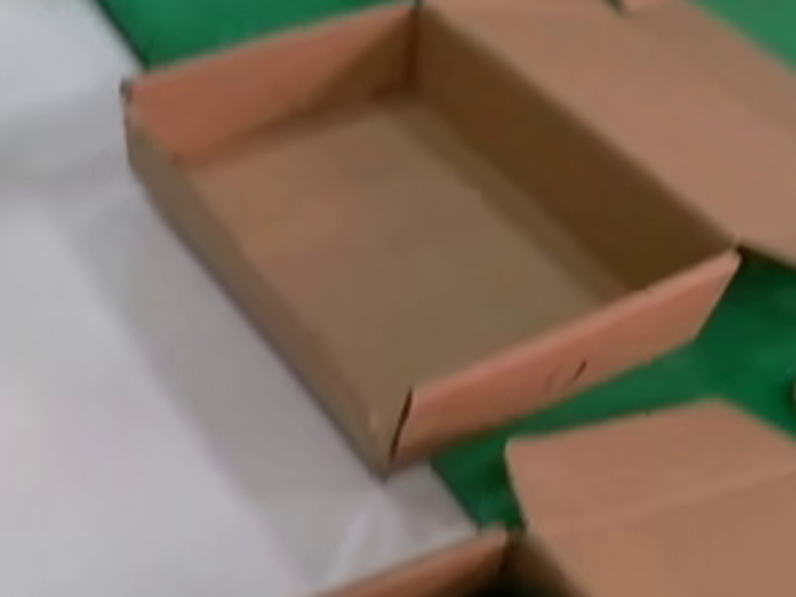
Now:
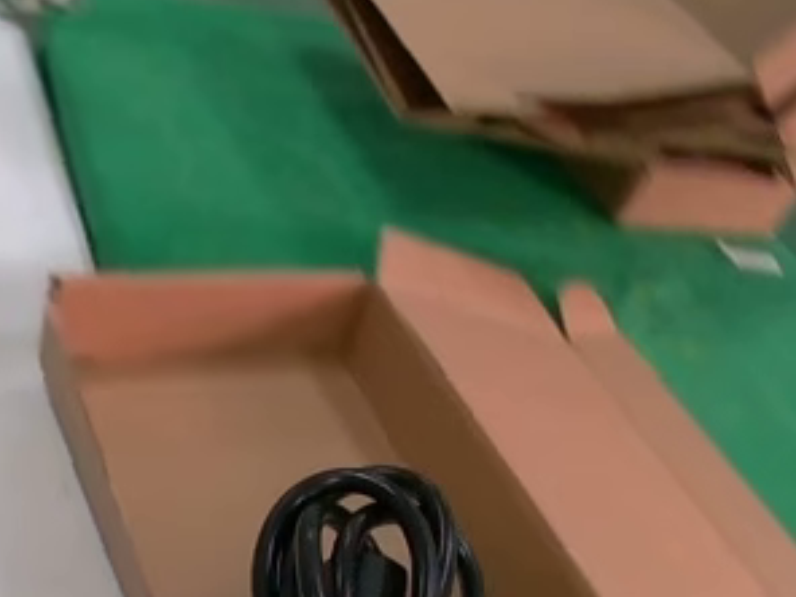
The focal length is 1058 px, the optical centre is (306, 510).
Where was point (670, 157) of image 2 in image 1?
out of view
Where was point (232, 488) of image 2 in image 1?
[343, 233]
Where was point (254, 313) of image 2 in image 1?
[316, 67]
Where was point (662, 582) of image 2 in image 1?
[782, 205]
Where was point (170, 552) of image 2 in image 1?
[304, 302]
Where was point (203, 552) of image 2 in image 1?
[334, 295]
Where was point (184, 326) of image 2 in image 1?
[254, 99]
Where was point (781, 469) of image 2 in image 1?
out of view
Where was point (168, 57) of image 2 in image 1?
out of view
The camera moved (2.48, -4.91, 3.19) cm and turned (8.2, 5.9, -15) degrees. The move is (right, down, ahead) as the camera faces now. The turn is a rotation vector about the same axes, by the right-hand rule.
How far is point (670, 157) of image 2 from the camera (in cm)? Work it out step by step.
Same point in image 1: out of view, so can't triangulate
Depth ≈ 78.1 cm
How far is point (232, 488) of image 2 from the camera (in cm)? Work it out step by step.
Same point in image 1: (343, 233)
Lens distortion: small
With the camera's turn undone = (343, 233) rotated by (-8.2, -5.9, 15) degrees = (285, 393)
Shift in y = 393 - 488 = -95 px
Pixels from centre = 393 - 510 = -117 px
Depth = (focal length · move down - pixels from centre · move ahead) / shift = (1058 · (-4.91) - (-117) · 3.19) / (-95) = (-5194.78 - (-373.23)) / (-95) = -4821.55 / (-95) = 50.8 cm
